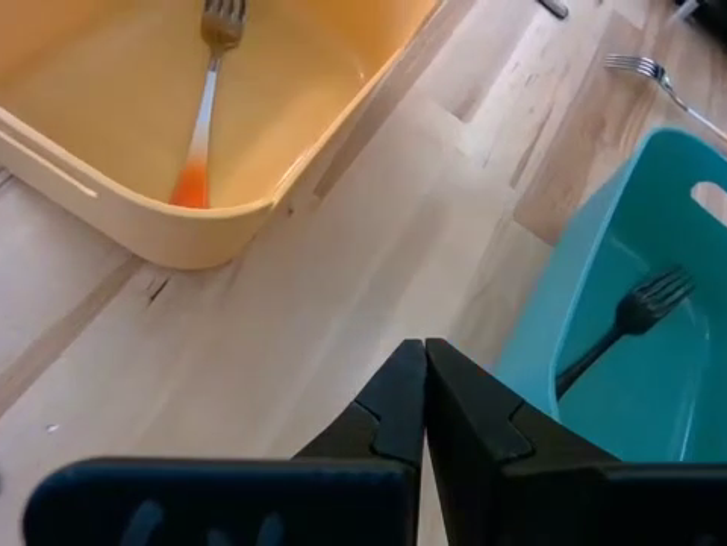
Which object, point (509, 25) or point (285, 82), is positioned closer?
point (285, 82)

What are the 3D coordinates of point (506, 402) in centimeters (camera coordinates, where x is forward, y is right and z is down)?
(7.4, 2.2, 2.0)

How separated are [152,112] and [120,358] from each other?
0.12m

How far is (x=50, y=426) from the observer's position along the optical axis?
0.18 meters

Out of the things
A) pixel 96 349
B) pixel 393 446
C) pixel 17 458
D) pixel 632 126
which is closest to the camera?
pixel 393 446

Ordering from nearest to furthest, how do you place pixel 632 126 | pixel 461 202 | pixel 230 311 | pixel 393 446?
pixel 393 446 → pixel 230 311 → pixel 461 202 → pixel 632 126

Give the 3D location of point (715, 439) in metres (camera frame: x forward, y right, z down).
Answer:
(0.252, 0.189, 0.089)

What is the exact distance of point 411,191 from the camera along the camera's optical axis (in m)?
0.28

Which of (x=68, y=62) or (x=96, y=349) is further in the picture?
(x=68, y=62)

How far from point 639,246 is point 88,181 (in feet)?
0.99

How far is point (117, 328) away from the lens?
201mm

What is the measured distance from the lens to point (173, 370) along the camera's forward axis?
20.1 cm

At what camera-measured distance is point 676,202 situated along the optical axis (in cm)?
27.6

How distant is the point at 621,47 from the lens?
41.5 cm

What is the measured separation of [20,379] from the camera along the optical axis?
0.18 m

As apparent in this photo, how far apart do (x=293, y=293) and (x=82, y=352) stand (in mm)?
88

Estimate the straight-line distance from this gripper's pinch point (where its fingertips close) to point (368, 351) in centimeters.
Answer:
12.4

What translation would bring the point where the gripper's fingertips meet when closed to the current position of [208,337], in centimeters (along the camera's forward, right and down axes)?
(10.2, -8.0, 0.7)

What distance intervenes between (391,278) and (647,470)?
0.712 feet

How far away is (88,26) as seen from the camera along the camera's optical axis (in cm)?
24.0

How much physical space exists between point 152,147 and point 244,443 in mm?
141

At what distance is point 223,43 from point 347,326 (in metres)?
0.17

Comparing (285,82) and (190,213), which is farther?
(285,82)

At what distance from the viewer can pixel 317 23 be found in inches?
11.58

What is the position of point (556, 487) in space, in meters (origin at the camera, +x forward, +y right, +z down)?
(0.045, 0.018, 0.020)

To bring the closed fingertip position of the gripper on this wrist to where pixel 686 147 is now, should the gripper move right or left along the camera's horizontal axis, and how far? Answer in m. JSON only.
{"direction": "right", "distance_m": 0.159}

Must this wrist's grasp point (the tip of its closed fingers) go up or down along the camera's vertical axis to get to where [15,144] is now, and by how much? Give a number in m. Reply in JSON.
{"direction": "up", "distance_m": 0.062}
